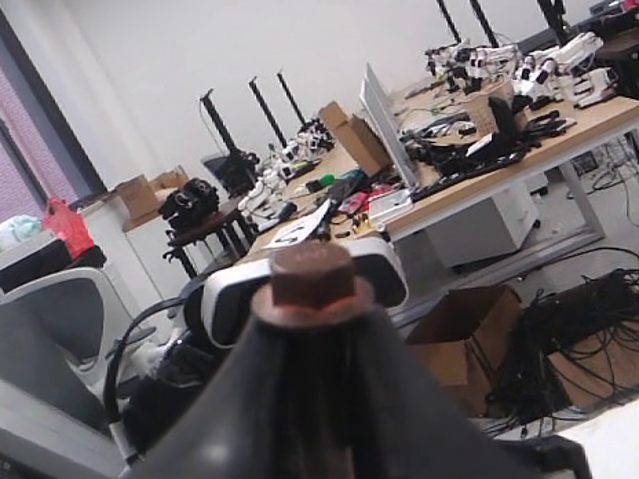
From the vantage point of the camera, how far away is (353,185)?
86.25 inches

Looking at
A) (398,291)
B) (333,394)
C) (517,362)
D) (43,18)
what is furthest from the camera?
(43,18)

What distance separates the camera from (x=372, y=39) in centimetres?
471.4

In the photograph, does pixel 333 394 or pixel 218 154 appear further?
pixel 218 154

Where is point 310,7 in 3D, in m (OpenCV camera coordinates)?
(-0.065, -1.676, 4.730)

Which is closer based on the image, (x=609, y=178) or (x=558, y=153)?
(x=558, y=153)

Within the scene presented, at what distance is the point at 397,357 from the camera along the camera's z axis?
9.9 centimetres

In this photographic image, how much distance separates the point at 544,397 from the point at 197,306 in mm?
1868

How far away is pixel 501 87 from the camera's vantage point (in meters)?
1.851

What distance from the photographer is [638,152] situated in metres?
1.778

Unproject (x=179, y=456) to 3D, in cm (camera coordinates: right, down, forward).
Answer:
(-1.5, 2.3, 7.5)

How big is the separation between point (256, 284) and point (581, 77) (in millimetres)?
1790

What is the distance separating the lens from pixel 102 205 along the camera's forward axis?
4663mm

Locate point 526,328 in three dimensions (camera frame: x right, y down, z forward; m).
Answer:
(0.621, 0.263, 2.060)

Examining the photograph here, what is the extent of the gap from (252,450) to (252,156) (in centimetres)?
335.2

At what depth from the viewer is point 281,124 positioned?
5.009 meters

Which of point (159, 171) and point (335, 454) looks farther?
point (159, 171)

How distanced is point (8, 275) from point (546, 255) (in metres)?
2.395

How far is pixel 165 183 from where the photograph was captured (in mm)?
5050

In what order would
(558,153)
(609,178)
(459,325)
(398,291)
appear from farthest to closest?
(609,178)
(459,325)
(558,153)
(398,291)

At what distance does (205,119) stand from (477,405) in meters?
3.588

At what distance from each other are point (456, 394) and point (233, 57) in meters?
3.534

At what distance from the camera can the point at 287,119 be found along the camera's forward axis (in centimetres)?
499.5
